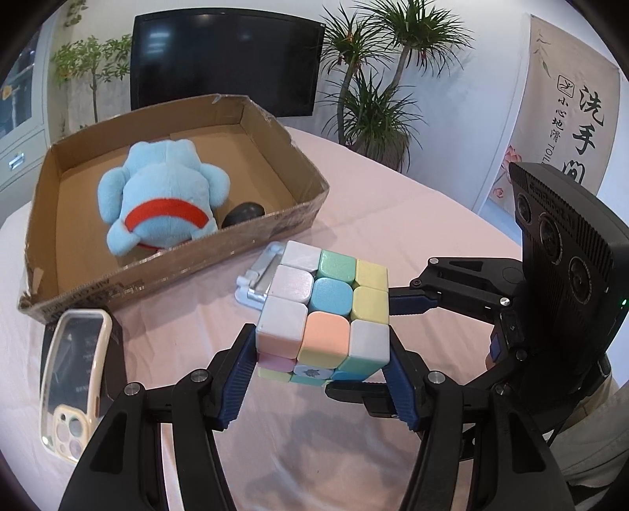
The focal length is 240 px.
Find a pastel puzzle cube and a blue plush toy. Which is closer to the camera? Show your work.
Pastel puzzle cube: pixel (322, 315), depth ≈ 9.7 cm
Blue plush toy: pixel (157, 197), depth ≈ 21.0 cm
Comparison: 9.7 < 21.0
Closer: pastel puzzle cube
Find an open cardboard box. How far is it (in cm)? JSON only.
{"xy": [275, 232], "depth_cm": 30.7}
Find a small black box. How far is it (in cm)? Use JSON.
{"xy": [116, 346], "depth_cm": 16.3}
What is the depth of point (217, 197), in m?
0.289
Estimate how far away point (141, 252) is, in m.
0.252
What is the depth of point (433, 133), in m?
1.470
